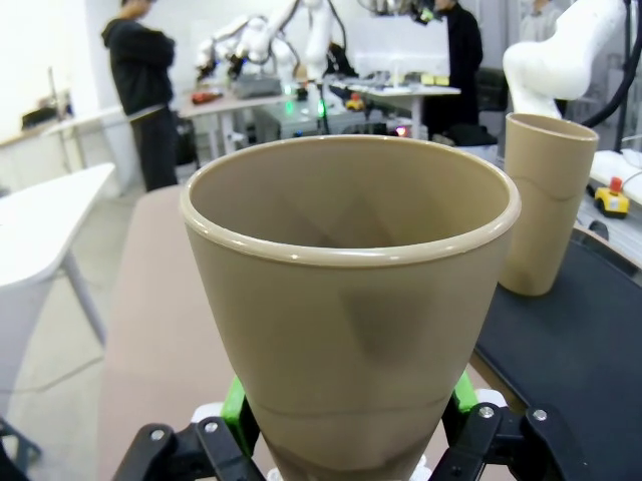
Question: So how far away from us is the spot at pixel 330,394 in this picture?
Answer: 72mm.

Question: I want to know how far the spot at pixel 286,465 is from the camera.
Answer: 106mm.

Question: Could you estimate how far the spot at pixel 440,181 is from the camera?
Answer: 106mm.

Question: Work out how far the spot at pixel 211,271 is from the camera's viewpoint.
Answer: 68mm.

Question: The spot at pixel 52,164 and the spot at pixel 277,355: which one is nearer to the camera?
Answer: The spot at pixel 277,355.

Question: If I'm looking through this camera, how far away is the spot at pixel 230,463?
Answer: 78mm.

